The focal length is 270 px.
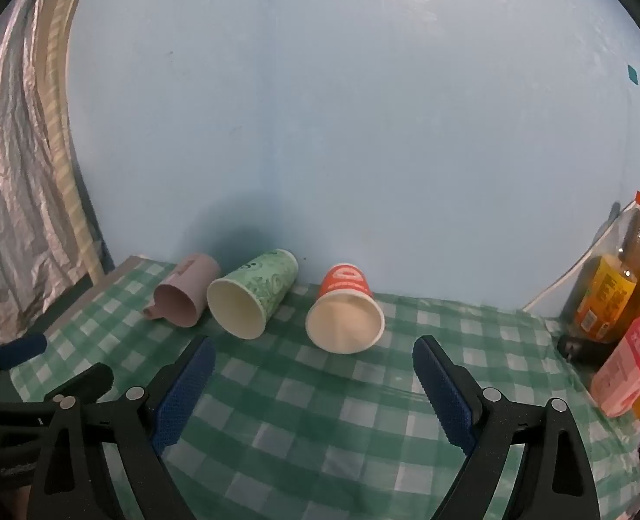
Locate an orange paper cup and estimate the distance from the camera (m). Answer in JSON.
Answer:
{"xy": [346, 312], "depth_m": 0.346}

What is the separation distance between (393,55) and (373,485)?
444mm

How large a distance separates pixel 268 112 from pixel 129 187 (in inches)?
13.15

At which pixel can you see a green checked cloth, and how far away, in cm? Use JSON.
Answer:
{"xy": [326, 440], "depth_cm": 21.4}

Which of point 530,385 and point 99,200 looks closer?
point 530,385

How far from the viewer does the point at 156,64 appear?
287 millimetres

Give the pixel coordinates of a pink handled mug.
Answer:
[182, 297]

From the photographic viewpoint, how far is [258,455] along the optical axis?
196 mm

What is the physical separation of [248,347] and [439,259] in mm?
285

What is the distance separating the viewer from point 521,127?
9.20 inches

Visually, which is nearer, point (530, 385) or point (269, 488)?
point (269, 488)

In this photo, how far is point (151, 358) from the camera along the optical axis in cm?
28.0

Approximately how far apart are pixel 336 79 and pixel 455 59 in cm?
14.9

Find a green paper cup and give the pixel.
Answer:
(251,296)

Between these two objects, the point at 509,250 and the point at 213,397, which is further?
the point at 509,250

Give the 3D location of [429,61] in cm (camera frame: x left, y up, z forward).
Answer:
(-12.8, 23.1, 23.0)

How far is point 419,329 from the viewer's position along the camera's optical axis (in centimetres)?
34.5

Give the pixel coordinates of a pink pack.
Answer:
[634, 367]

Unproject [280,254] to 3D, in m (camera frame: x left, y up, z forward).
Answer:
(0.057, 0.008, 0.387)

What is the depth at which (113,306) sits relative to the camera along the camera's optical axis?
0.355m

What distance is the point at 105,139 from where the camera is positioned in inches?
14.86

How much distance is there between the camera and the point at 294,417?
0.773 ft
